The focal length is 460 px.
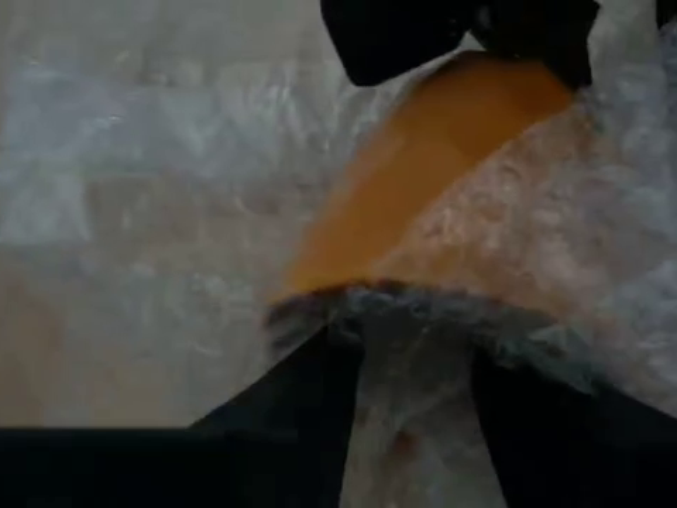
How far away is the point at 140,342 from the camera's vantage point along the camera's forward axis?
0.168 meters

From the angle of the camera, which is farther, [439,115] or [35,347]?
[35,347]

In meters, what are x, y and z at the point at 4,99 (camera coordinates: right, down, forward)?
(-0.155, -0.072, 0.222)

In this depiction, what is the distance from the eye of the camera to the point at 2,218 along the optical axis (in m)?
0.192

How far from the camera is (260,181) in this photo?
0.197m

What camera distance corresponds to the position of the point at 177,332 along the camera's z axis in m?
0.168

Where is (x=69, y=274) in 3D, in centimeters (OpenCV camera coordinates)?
(-10.3, 0.8, 18.1)

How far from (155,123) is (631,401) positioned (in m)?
0.213

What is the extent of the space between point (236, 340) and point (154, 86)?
0.137 meters

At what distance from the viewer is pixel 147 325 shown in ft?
0.560

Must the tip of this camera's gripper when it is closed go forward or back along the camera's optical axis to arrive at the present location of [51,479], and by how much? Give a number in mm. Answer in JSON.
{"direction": "back", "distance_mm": 72}

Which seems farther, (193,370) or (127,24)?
(127,24)

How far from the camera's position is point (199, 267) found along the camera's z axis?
17.9 cm

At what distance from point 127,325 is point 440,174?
0.133 metres

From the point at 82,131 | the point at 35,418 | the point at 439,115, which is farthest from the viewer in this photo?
the point at 82,131

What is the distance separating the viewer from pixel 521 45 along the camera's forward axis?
0.409ft

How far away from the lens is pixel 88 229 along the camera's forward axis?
0.624 ft

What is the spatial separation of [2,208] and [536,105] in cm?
20.5

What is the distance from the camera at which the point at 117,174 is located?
0.203m

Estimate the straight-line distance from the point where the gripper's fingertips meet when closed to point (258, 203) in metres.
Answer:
0.105

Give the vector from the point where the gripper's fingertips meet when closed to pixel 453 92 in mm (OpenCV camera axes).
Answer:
(11, -58, 1)

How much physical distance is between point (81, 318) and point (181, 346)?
39 mm

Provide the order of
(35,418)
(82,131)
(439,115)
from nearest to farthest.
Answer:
(439,115), (35,418), (82,131)

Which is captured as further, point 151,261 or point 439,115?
point 151,261

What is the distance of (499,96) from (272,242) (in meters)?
0.105

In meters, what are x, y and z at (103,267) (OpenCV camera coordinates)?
(-0.091, 0.005, 0.182)

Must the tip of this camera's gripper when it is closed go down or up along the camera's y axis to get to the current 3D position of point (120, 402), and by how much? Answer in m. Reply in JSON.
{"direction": "down", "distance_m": 0.031}
